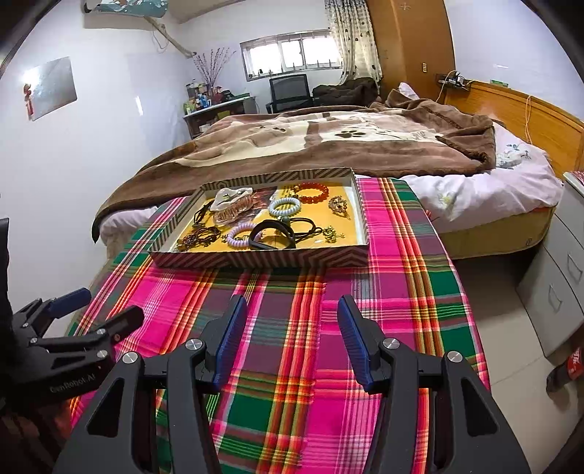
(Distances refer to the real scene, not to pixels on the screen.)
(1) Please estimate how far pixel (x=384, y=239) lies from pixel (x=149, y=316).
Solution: 13.5 inches
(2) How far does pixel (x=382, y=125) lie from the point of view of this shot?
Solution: 39.4 inches
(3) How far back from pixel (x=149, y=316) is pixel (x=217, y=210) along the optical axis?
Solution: 3.9 inches
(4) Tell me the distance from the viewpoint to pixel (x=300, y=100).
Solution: 84.5 inches
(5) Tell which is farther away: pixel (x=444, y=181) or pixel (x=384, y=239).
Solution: pixel (x=444, y=181)
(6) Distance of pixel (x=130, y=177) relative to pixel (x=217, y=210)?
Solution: 63.0 inches
